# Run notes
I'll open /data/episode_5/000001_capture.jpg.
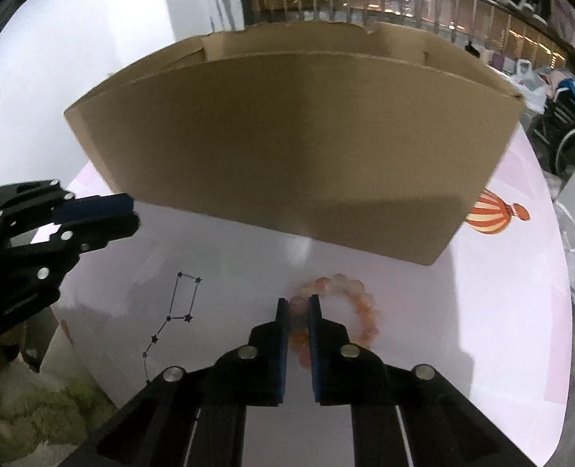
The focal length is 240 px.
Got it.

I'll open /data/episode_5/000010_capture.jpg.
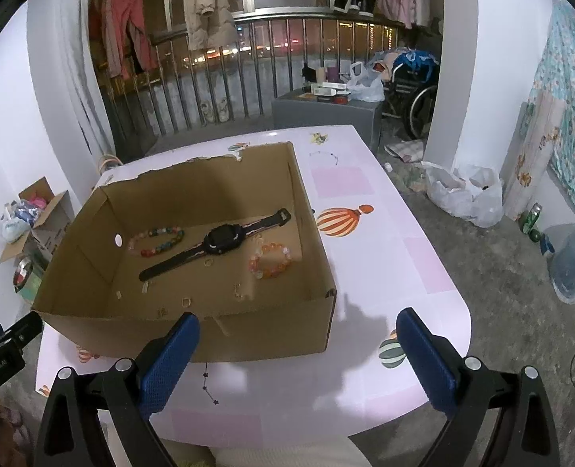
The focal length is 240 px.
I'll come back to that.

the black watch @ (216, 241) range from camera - 31.8 cm
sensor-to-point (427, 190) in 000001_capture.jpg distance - 9.1 cm
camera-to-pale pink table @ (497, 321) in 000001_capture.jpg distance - 10.6 cm
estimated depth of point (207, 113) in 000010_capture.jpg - 208.6 cm
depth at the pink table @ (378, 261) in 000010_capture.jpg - 29.3 cm
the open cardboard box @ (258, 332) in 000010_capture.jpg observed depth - 16.2 cm
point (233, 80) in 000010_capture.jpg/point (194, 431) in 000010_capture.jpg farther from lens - Point (233, 80) in 000010_capture.jpg
